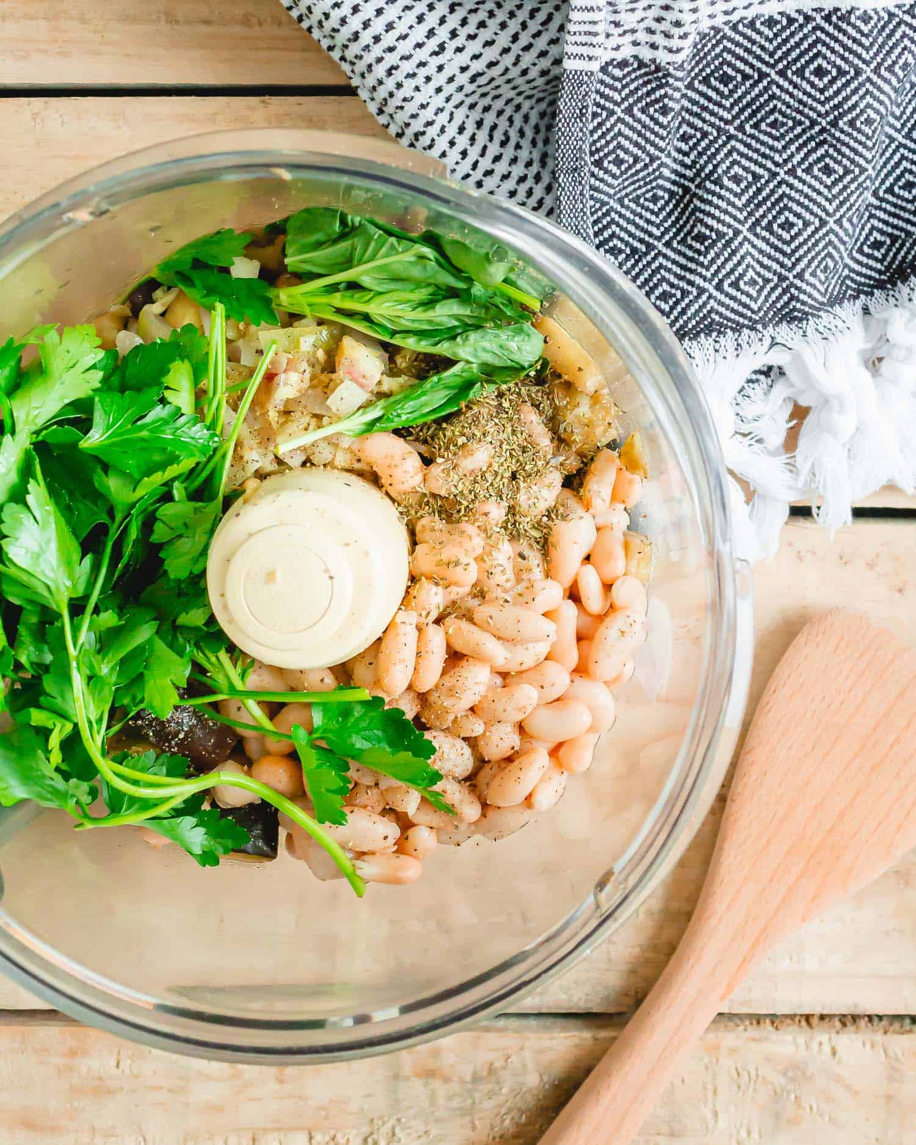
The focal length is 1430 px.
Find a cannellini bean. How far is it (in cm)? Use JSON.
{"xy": [397, 654], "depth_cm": 30.1}
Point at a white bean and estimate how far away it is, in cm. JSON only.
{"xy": [513, 623], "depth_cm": 30.6}
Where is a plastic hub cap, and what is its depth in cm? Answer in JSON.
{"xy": [308, 569], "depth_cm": 29.4}
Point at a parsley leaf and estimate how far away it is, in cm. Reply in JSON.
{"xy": [146, 435], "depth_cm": 27.9}
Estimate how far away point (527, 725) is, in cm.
31.6
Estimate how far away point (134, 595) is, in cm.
29.9
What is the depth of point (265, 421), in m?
0.30
